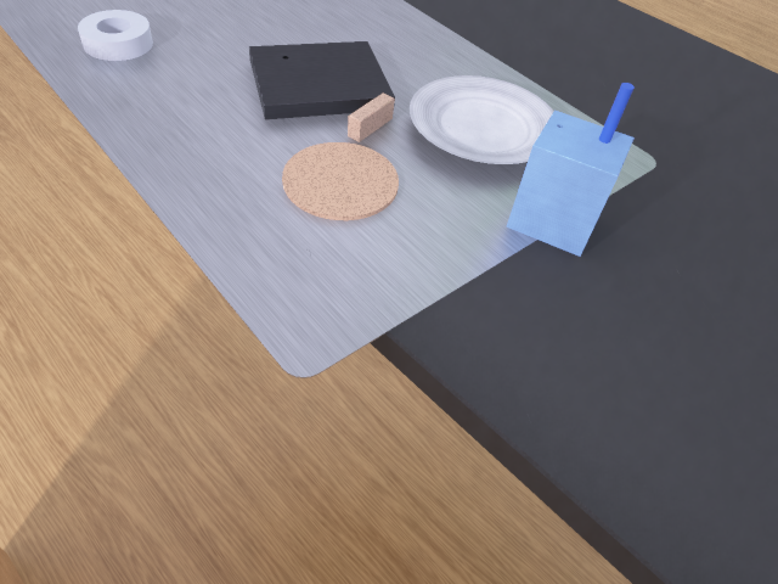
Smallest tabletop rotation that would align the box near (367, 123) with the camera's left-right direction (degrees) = 54°
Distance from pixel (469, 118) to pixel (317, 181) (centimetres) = 17.5 cm
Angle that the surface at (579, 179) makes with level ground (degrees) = 90°
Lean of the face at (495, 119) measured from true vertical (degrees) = 90°
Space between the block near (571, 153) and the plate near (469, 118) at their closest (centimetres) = 1.9 cm
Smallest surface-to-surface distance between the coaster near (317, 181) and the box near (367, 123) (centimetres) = 0.8 cm
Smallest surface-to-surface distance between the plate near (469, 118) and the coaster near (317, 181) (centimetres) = 4.0 cm
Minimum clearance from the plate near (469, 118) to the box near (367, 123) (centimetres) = 1.4 cm
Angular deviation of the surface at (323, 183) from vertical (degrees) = 90°
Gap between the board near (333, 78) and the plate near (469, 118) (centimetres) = 1.5 cm
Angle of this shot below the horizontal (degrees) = 49°
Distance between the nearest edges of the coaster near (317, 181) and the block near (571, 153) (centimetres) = 9.4 cm
